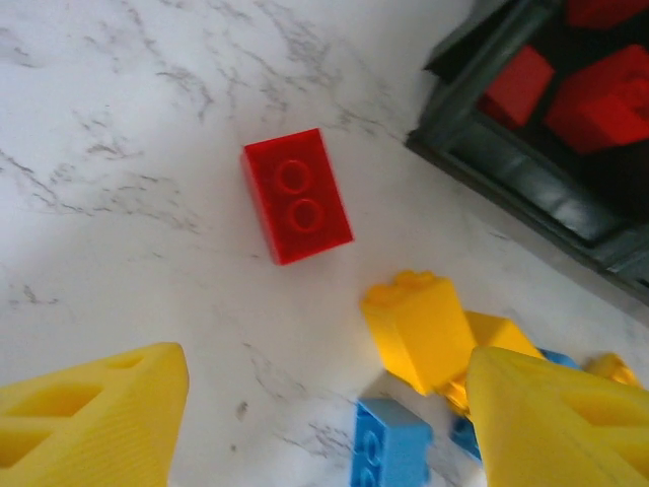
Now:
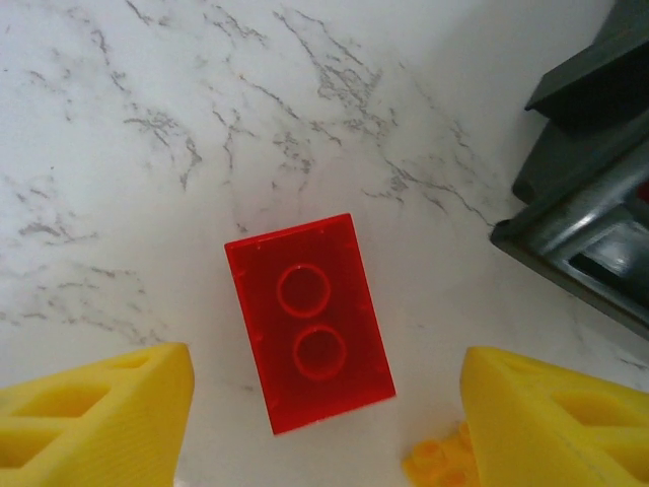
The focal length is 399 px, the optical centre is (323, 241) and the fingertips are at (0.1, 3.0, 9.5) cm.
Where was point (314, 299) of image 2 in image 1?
[301, 182]
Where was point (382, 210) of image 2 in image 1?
[335, 136]
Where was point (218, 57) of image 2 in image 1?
[218, 31]
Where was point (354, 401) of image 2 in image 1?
[329, 244]
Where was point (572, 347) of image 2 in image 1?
[461, 227]
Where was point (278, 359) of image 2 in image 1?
[280, 219]
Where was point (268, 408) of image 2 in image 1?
[277, 248]
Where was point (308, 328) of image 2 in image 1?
[298, 200]
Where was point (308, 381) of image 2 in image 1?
[300, 233]
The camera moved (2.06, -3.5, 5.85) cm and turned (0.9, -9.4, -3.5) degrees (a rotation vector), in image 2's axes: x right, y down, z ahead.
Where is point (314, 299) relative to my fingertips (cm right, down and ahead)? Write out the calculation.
Match in image 1: (301, 182)
Lens distortion: small
Without the rotation = (301, 182) rotated by (-0.9, 9.4, 3.5) degrees = (370, 189)
Disparity in y = 189 − 299 = -110 px
Pixels from centre = 189 − 241 = -52 px
Depth = (focal length × move down − pixels from centre × move ahead) / disparity = (399 × (-3.5) − (-52) × 5.85) / (-110) = (-1396.5 − (-304.2)) / (-110) = -1092.3 / (-110) = 9.9 cm
Right of the camera = (x − centre x) × depth / focal length = (314 − 323) × 9.9 / 399 = -0.2 cm
Down from the camera = (y − centre y) × depth / focal length = (299 − 241) × 9.9 / 399 = 1.4 cm
From the fingertips = (right, down, depth) − fingertips = (-0.2, 1.4, 9.9) − (0.1, 3.0, 9.5) = (-0.3, -1.6, 0.4) cm
Between the fingers? maybe
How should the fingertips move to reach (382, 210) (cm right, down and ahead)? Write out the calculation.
Match in image 1: (335, 136)
Lens distortion: small
Without the rotation = (335, 136) rotated by (-0.9, 9.4, 3.5) degrees = (408, 144)
Disparity in y = 144 − 210 = -66 px
Pixels from centre = 144 − 241 = -97 px
Depth = (focal length × move down − pixels from centre × move ahead) / disparity = (399 × (-3.5) − (-97) × 5.85) / (-66) = (-1396.5 − (-567.45)) / (-66) = -829.05 / (-66) = 12.6 cm
Right of the camera = (x − centre x) × depth / focal length = (382 − 323) × 12.6 / 399 = 1.9 cm
Down from the camera = (y − centre y) × depth / focal length = (210 − 241) × 12.6 / 399 = -1.0 cm
From the fingertips = (right, down, depth) − fingertips = (1.9, -1.0, 12.6) − (0.1, 3.0, 9.5) = (1.8, -4.0, 3.1) cm
Between the fingers? no
